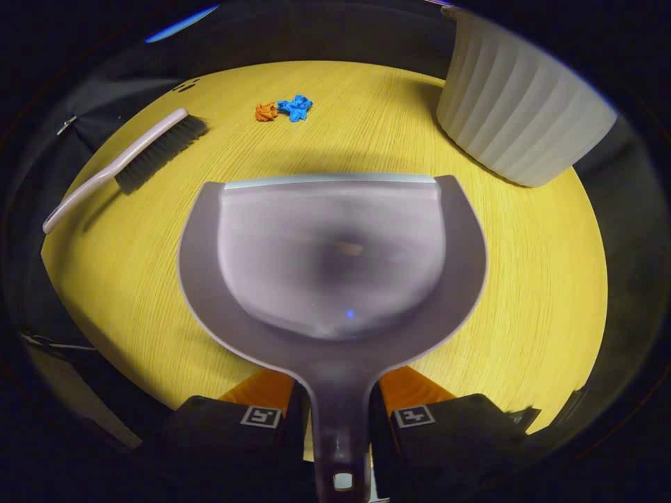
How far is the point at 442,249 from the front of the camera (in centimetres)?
16.2

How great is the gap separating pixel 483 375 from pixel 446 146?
10.71 inches

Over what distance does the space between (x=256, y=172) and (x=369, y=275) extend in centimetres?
15.8

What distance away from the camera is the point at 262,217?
0.173 meters

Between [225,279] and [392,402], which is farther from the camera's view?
[225,279]

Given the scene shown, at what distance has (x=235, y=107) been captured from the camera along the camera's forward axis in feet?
0.867

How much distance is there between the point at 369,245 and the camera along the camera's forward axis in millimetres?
166

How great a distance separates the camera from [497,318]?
143 millimetres

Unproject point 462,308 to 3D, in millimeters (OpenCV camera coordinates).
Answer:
(77, 39, 116)

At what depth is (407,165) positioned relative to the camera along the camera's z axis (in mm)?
201

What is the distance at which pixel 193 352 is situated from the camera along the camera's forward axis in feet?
0.453

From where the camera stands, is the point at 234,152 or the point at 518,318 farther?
the point at 234,152

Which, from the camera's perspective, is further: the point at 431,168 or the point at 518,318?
the point at 431,168

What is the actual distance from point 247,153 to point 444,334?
0.263m

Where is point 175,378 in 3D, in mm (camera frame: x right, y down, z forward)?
(-140, 125, 127)

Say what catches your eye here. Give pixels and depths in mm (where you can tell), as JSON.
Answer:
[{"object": "broom", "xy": [121, 167]}, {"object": "dustpan", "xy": [334, 258], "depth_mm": 164}, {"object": "table", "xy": [516, 279], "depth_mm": 154}, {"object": "bin", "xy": [516, 104]}]

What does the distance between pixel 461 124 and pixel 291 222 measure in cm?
21.7

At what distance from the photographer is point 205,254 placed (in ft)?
0.497
